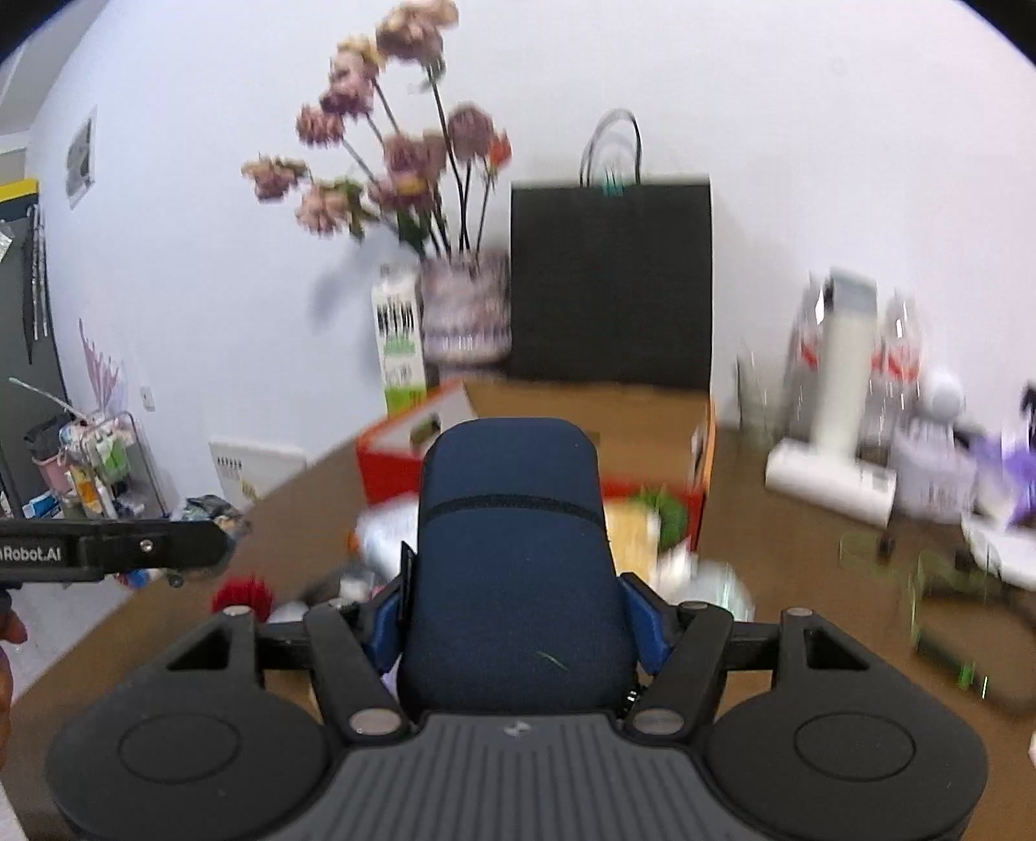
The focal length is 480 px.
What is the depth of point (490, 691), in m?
0.092
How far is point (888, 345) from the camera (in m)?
0.483
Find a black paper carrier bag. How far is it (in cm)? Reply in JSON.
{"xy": [609, 285], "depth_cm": 54.3}
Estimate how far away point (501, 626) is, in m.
0.101
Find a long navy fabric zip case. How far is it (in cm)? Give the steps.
Location: (512, 550)
Opposite edges: (412, 567), (614, 566)
Apparent span = √((614 - 412)² + (567 - 566)²) = 202 px
Physical span ≈ 5.1 cm
Depth = focal length × physical span / apparent span = 480 × 5.1 / 202 = 12.1 cm
